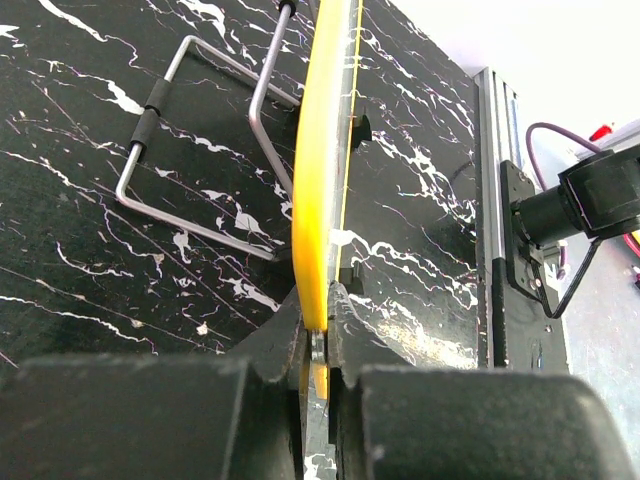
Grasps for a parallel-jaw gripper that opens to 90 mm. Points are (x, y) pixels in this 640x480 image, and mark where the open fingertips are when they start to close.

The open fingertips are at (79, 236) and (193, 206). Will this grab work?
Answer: No

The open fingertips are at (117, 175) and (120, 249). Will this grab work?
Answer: Yes

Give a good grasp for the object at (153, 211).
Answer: [[127, 235], [137, 193]]

